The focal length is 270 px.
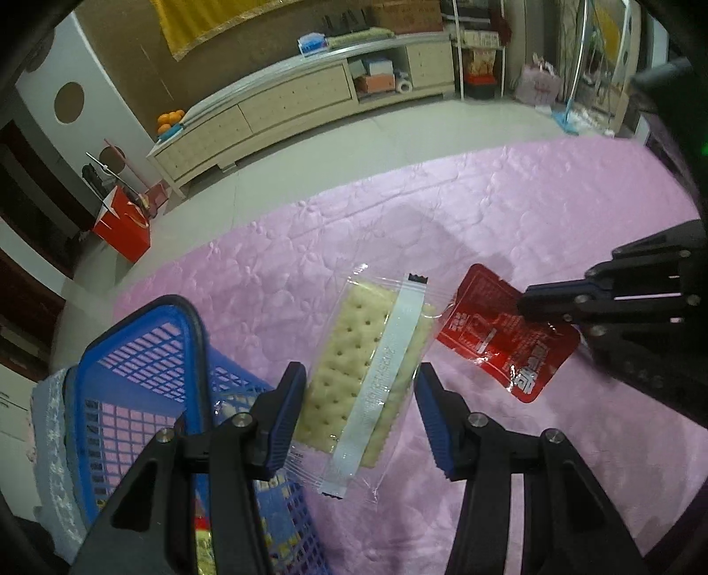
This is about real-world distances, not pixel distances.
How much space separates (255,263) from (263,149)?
133.1cm

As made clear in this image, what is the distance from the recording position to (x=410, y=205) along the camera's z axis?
28.6 centimetres

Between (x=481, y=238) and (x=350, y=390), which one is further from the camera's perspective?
(x=481, y=238)

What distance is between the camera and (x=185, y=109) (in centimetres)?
111.2

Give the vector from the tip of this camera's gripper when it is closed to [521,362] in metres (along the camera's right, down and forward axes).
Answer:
(0.101, 0.005, 0.010)

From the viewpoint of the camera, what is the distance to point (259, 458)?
0.208 feet

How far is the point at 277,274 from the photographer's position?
282 mm

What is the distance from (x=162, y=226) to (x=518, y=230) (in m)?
1.682

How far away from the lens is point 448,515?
5.76 inches

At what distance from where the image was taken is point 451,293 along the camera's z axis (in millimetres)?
230

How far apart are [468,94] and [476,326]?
163.1 centimetres

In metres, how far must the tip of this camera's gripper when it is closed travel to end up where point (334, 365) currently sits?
0.023

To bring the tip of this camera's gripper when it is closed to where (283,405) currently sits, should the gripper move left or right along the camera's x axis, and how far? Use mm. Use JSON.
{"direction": "left", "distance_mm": 25}

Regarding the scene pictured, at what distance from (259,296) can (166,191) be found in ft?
6.021

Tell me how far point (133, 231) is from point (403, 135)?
4.836 ft

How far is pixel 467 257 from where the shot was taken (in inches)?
9.55

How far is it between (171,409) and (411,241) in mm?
310

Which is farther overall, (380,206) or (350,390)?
(380,206)

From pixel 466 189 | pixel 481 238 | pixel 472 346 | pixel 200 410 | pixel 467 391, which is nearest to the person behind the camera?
pixel 200 410

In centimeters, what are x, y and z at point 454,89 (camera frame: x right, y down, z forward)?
(55.5, -119.3, 114.8)

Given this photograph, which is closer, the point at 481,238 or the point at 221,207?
the point at 481,238

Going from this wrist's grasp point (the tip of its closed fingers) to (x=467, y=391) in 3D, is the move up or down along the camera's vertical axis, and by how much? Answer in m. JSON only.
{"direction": "down", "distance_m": 0.039}

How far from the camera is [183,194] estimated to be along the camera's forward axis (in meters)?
1.271

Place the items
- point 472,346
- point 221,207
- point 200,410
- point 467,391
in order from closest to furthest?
point 200,410, point 472,346, point 467,391, point 221,207

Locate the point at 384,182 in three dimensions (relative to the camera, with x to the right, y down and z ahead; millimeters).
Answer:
(32, -140, 312)

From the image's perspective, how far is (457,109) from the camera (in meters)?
1.125

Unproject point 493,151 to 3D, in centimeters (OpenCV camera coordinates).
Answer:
(18.8, -20.2, 30.4)
